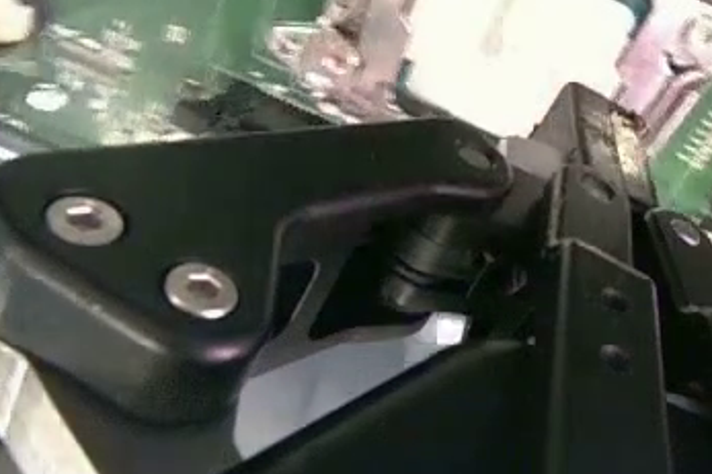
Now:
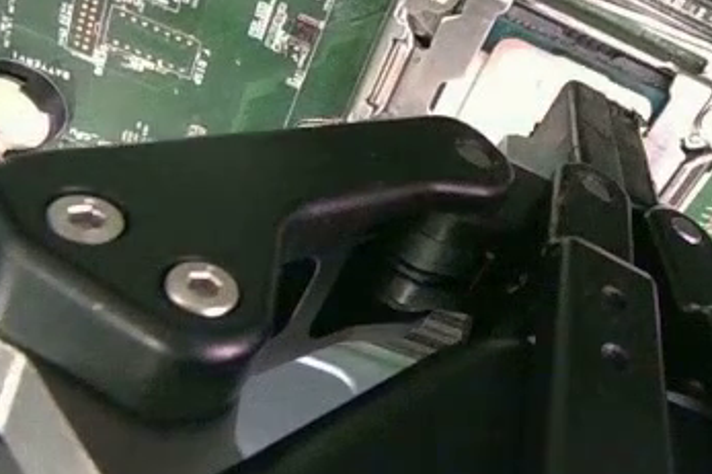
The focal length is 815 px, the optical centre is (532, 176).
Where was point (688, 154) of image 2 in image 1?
[675, 71]
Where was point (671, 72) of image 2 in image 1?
out of view
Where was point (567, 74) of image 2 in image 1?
out of view
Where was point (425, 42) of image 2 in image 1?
out of view
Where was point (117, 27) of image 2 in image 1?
out of view
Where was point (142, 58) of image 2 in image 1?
out of view
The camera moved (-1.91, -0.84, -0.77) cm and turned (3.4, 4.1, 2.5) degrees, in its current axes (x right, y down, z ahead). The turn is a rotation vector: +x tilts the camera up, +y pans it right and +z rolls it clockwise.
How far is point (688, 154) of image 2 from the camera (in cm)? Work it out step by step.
Match in image 1: (675, 71)
Lens distortion: small
Without the rotation = (675, 71) rotated by (-3.4, -4.1, -2.5) degrees = (611, 116)
Disparity in x = 611 - 688 = -77 px
Pixels from centre = 611 - 532 = 79 px
Depth = (focal length · move right - pixels from centre · move ahead) / disparity = (815 · (-1.91) - 79 · (-0.77)) / (-77) = (-1556.65 - (-60.83)) / (-77) = -1495.82 / (-77) = 19.4 cm
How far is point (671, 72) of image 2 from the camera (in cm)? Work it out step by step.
Match in image 1: out of view, so can't triangulate
Depth ≈ 18.3 cm
